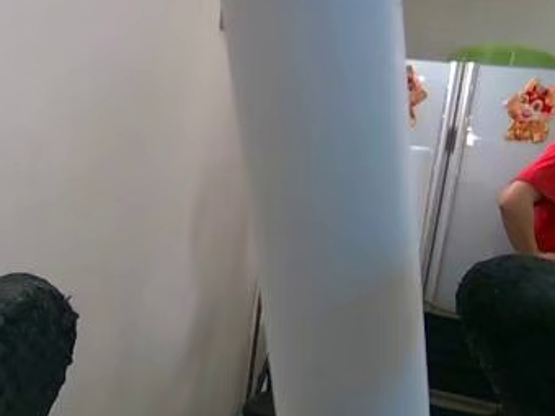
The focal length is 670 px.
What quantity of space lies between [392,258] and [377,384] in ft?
0.055

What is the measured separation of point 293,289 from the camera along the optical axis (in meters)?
0.085

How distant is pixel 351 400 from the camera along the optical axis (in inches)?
3.39

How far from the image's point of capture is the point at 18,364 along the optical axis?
0.077 meters

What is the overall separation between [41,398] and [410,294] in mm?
50

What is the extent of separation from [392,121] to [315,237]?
1.7cm

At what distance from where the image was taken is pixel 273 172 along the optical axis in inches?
3.18

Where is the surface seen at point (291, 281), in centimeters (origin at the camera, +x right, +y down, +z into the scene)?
(0.2, 1.0, 8.5)

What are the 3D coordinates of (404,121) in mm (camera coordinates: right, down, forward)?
(15, -10, 82)

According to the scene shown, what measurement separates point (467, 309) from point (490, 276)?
0.010 meters

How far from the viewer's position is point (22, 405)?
3.03 inches

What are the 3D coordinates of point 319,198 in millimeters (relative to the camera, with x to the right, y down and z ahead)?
(5, -1, 80)

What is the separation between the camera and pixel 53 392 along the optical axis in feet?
0.297

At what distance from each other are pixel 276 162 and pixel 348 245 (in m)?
0.013

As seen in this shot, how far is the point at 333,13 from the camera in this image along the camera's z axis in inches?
2.79

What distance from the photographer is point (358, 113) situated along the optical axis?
76 mm

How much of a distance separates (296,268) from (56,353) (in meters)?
0.037

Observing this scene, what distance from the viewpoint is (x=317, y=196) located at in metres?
0.080
